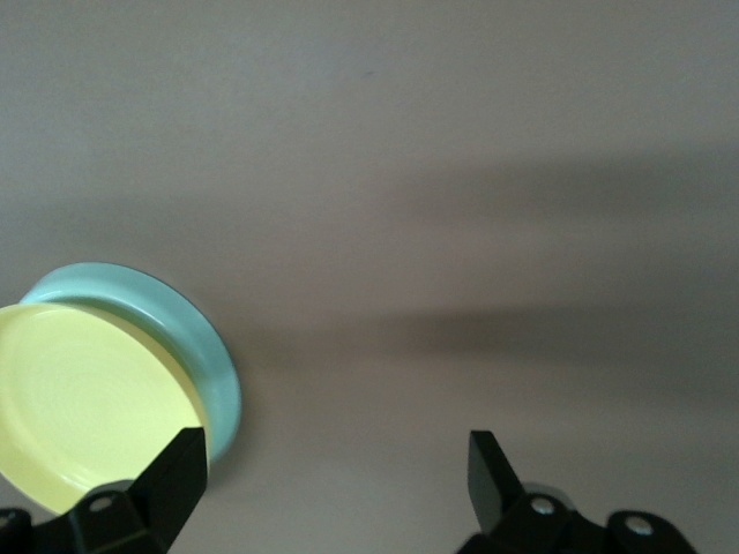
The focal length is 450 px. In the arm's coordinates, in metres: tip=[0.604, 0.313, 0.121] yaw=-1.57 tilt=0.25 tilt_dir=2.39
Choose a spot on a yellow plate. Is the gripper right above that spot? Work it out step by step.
Yellow plate: at (82, 404)
Where the gripper would land: (386, 317)
Error right in the picture ≈ -0.216 m
Error up in the picture ≈ -0.071 m
Picture right, in the arm's axes = (cos(yaw), sin(yaw)) = (cos(-1.57), sin(-1.57)) = (0.001, -1.000)
Picture up, in the arm's axes = (-sin(yaw), cos(yaw)) = (1.000, 0.001)
Move = error right · picture right + error up · picture up = -0.216 · (0.001, -1.000) + (-0.071) · (1.000, 0.001) = (-0.071, 0.216) m
New position = tip + move = (0.604, 0.313) + (-0.071, 0.216) = (0.533, 0.529) m
Distance to move = √((-0.071)² + 0.216²) = 0.227 m
Lined up (within 0.02 m)? 0.227 ≥ 0.02, so no
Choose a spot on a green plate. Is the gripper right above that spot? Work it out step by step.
Green plate: at (196, 335)
Where the gripper would land: (386, 317)
Error right in the picture ≈ -0.123 m
Error up in the picture ≈ -0.014 m
Picture right, in the arm's axes = (cos(yaw), sin(yaw)) = (cos(-1.57), sin(-1.57)) = (0.001, -1.000)
Picture up, in the arm's axes = (-sin(yaw), cos(yaw)) = (1.000, 0.001)
Move = error right · picture right + error up · picture up = -0.123 · (0.001, -1.000) + (-0.014) · (1.000, 0.001) = (-0.014, 0.123) m
New position = tip + move = (0.604, 0.313) + (-0.014, 0.123) = (0.590, 0.436) m
Distance to move = √((-0.014)² + 0.123²) = 0.124 m
Lined up (within 0.02 m)? 0.124 ≥ 0.02, so no
